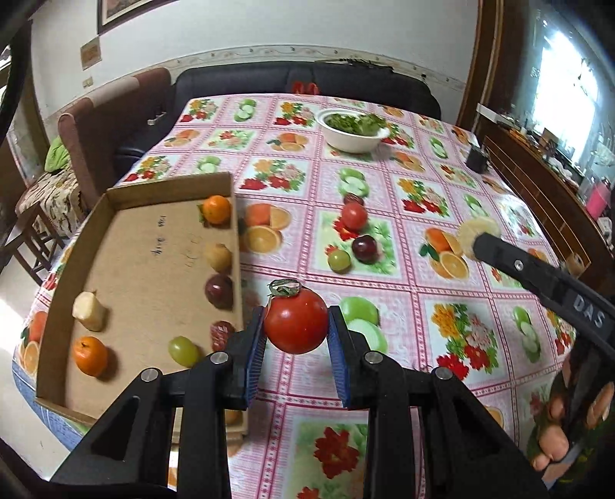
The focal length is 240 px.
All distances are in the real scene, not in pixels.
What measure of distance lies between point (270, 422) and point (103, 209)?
13.38 inches

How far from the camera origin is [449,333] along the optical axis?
195 millimetres

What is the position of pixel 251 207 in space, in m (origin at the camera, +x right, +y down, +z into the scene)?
(-0.059, -0.058, 0.306)

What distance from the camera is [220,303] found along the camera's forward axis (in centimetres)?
19.7

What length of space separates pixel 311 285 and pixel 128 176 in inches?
15.61

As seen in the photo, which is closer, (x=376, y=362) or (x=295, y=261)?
(x=376, y=362)

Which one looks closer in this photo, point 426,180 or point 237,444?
point 237,444

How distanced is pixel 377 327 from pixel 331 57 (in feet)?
5.76

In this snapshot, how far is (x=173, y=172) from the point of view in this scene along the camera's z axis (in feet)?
1.18

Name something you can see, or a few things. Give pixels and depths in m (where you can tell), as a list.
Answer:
- dark plum (365,248): 0.244 m
- cardboard tray (73,265)
- red tomato (295,321): 0.100 m
- green grape (339,260): 0.238 m
- fruit-print tablecloth (442,346): 0.187 m

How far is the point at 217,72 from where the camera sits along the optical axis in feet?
3.90

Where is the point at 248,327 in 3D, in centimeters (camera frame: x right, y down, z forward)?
(-2.1, 3.3, 10.0)

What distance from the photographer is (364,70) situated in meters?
1.18

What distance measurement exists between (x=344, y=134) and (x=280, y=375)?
0.37 m

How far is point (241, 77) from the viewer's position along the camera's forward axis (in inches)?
46.79

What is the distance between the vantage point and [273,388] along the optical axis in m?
0.16

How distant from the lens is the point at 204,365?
7.3 cm

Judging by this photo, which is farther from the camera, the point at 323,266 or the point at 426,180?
the point at 426,180
